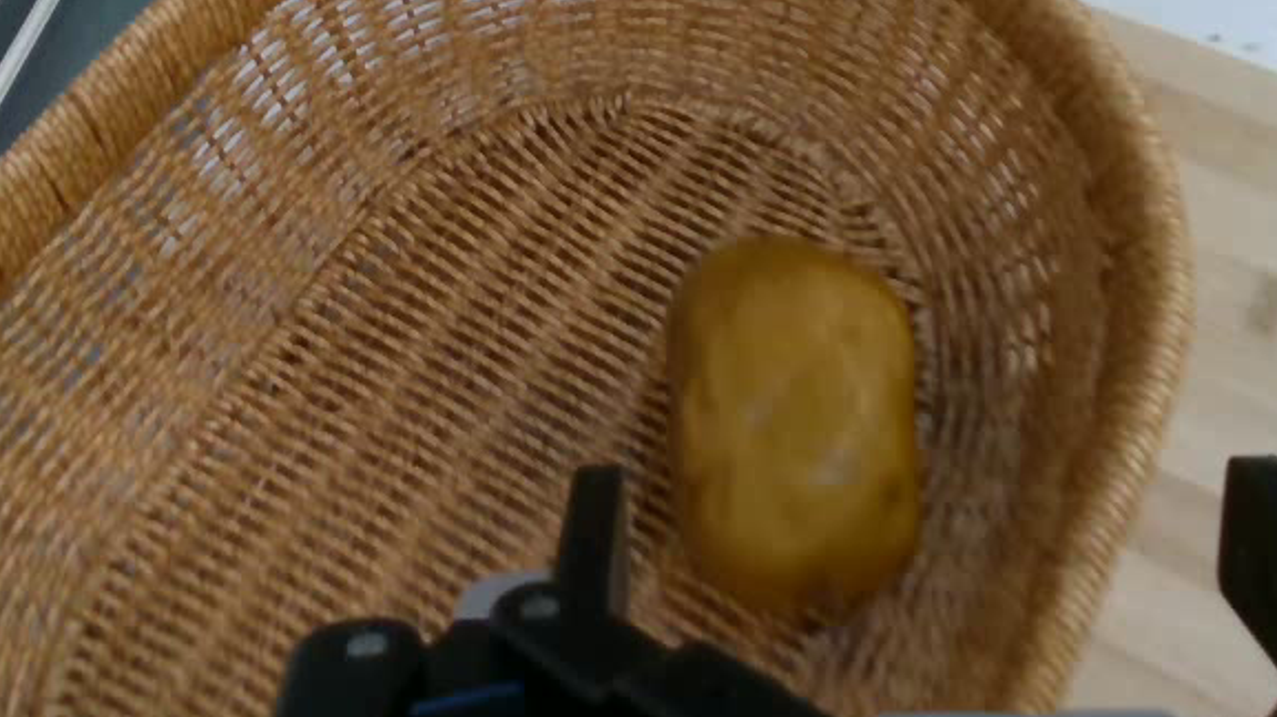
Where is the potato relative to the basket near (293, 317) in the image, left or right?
Right.
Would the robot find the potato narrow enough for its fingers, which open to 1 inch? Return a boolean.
False
